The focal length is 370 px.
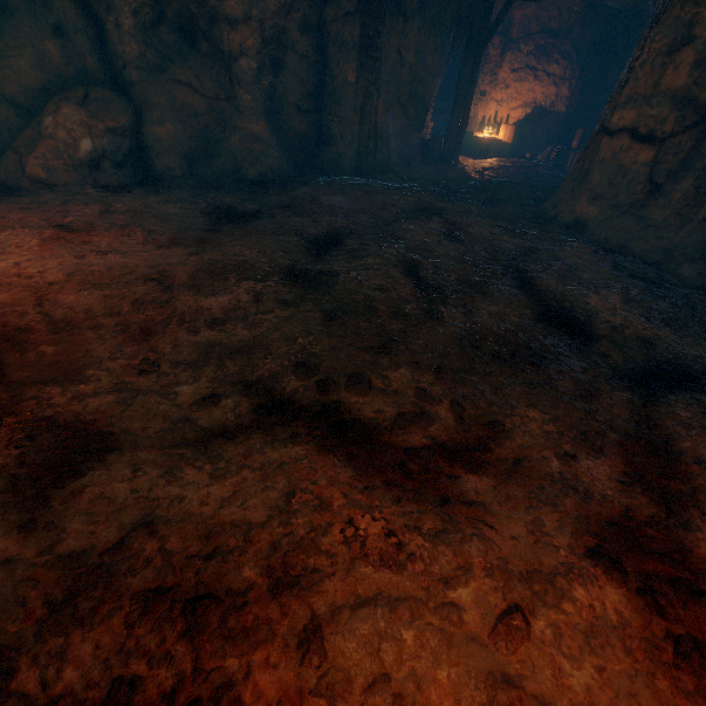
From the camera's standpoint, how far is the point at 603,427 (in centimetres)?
291

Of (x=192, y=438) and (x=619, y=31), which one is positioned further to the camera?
(x=619, y=31)

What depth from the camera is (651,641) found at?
1.71 meters

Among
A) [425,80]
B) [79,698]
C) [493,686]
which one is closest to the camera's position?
[79,698]

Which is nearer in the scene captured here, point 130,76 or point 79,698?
point 79,698

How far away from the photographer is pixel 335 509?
194 cm

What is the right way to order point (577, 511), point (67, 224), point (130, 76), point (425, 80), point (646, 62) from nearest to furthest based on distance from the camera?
point (577, 511) → point (67, 224) → point (646, 62) → point (130, 76) → point (425, 80)

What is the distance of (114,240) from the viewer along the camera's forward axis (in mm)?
4598

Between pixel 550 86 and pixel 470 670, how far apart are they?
58.4ft

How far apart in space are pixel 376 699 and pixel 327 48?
10.7 m

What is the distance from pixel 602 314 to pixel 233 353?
3.97m

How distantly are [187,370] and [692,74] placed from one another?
7551 mm

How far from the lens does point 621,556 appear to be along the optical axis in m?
2.04

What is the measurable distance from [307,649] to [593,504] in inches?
73.6

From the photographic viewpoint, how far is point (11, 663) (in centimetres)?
134

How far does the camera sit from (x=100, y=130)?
614 centimetres

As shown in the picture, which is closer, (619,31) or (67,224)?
(67,224)

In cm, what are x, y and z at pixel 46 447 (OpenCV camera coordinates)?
(-181, 56, 219)

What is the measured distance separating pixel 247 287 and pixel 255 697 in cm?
319

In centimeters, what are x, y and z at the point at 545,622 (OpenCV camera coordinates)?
(85, 119, 167)

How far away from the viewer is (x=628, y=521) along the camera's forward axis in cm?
226

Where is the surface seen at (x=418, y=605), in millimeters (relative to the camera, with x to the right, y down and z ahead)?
(284, 1097, 1634)

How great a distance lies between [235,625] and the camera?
1.49m
